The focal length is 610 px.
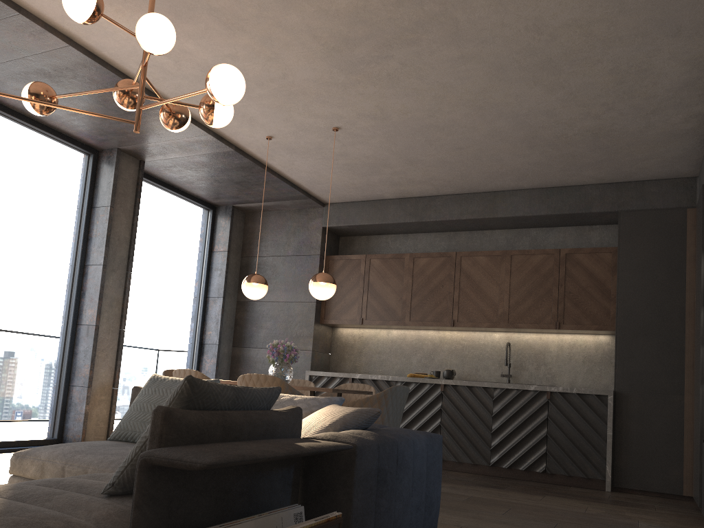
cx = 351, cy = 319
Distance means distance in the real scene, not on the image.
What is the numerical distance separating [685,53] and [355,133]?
8.60ft

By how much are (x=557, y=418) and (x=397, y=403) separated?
220 cm

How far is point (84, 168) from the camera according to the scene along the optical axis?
20.1 ft

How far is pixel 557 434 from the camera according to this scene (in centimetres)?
600

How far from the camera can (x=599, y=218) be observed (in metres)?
6.39

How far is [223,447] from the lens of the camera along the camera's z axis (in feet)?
5.80

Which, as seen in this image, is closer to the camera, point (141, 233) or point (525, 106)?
point (525, 106)

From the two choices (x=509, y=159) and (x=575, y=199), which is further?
(x=575, y=199)

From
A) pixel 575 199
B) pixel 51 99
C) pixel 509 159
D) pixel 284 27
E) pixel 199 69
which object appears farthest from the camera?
pixel 575 199

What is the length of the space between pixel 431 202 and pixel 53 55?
13.4 ft

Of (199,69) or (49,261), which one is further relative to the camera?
(49,261)

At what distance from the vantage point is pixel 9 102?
5249mm

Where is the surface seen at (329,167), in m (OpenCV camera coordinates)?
(-0.23, -1.59, 6.35)

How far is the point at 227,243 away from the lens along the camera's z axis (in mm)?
7773

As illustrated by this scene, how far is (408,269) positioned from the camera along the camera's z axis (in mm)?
7152

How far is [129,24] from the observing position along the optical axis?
401 centimetres

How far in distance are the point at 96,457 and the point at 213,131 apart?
3625 mm

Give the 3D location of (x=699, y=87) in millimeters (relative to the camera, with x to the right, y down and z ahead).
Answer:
(2437, -1627, 4257)

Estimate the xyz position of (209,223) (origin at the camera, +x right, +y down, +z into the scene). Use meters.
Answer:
(-1.85, -1.25, 7.87)

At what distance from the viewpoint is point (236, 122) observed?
5419mm

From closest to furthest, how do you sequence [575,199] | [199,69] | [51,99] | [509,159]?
[51,99] → [199,69] → [509,159] → [575,199]

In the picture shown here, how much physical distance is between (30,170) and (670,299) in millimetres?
6108

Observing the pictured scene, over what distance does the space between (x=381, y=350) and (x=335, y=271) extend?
114 cm
